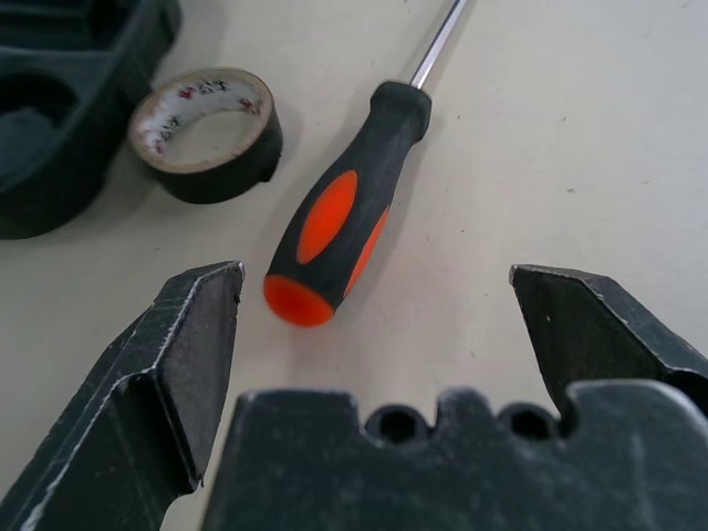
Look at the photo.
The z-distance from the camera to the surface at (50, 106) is 0.156m.
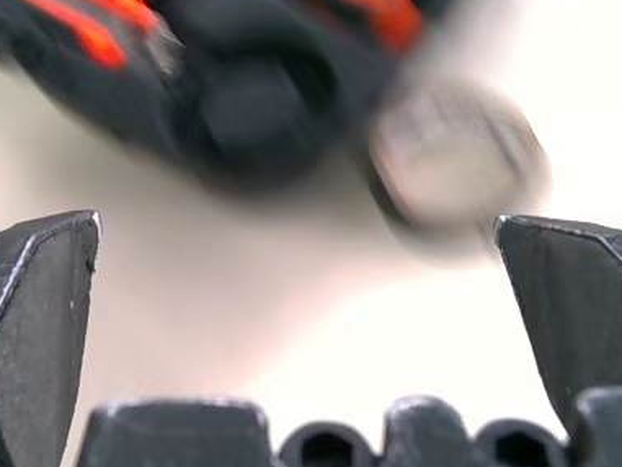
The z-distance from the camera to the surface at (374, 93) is 0.204m.
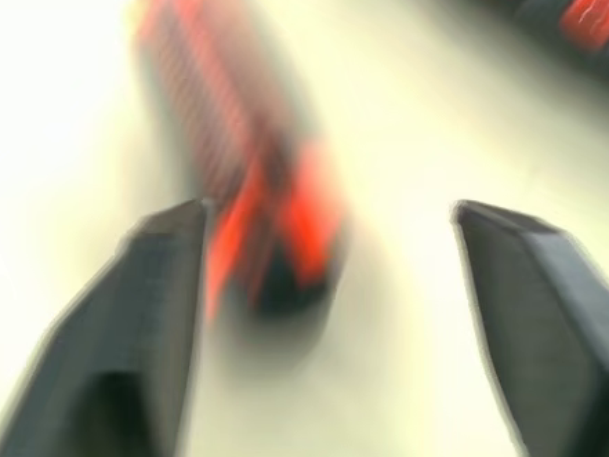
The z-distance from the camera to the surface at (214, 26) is 0.179m.
